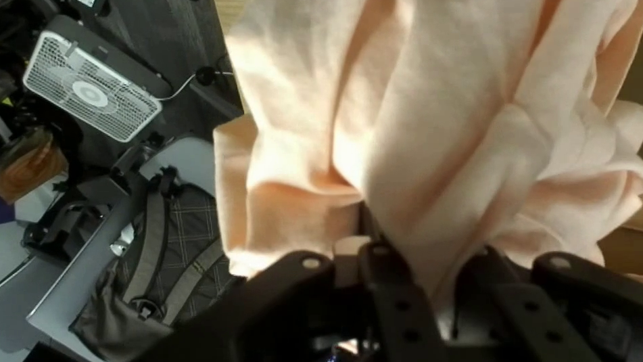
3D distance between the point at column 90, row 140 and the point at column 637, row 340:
2.8 m
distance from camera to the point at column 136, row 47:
2.0 m
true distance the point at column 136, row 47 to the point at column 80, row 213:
0.8 m
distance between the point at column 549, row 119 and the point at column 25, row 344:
2.7 m
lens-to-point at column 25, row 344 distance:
2.3 m
